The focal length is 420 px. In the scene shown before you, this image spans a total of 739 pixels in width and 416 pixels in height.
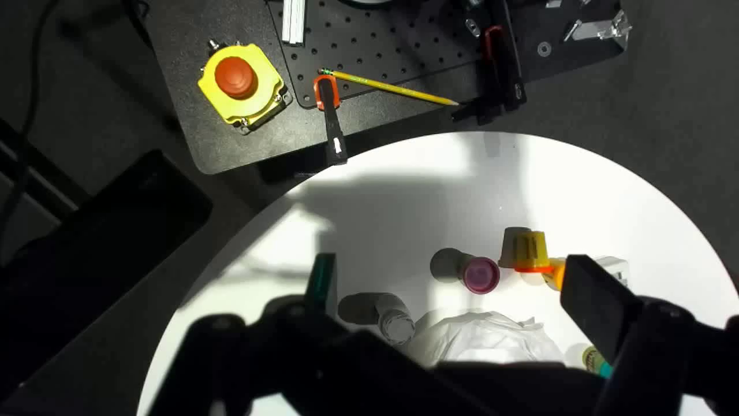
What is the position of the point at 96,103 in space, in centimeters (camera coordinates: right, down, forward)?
(-81.5, -31.7, 125.4)

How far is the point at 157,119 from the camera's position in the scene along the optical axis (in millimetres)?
1275

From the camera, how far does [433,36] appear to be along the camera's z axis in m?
0.558

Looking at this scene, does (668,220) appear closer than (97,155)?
Yes

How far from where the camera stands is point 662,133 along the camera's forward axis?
4.527 ft

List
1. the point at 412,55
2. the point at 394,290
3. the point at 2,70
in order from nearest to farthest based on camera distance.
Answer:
the point at 412,55 < the point at 394,290 < the point at 2,70

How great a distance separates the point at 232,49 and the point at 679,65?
1459 millimetres

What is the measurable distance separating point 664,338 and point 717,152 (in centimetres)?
170.3

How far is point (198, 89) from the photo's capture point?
20.85 inches

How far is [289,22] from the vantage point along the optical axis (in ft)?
1.709

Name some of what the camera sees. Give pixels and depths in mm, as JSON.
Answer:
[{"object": "round white table", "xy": [600, 178], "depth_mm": 631}, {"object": "purple-lidded plastic tub", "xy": [481, 275], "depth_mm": 570}]

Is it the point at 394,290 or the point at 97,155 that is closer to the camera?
the point at 394,290

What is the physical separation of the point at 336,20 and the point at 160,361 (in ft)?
1.712

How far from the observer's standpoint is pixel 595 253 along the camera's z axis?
2.110 feet

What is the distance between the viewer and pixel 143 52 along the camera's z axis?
1.253 m

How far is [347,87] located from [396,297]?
11.86 inches

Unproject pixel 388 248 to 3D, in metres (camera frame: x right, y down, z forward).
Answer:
(0.024, 0.053, 0.608)

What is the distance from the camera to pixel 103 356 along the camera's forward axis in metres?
1.311
